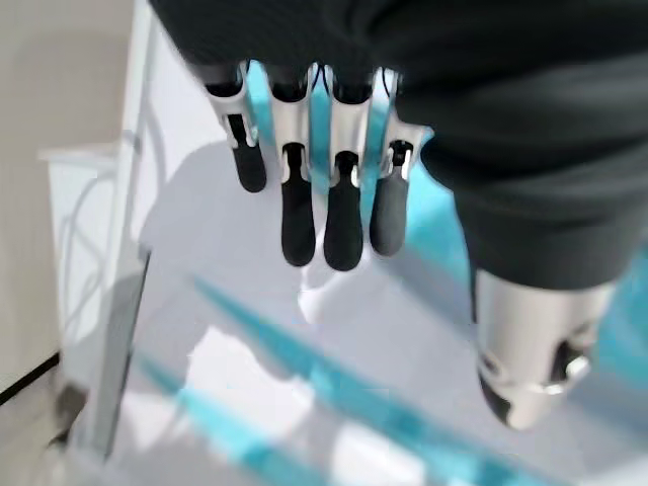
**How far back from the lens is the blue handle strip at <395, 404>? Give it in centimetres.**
~18.0 centimetres

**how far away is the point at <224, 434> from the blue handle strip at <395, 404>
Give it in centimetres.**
~13.5 centimetres

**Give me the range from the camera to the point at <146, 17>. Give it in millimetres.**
~155 millimetres

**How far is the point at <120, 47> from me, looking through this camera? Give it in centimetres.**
~40.0 centimetres

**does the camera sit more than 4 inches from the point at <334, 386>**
yes

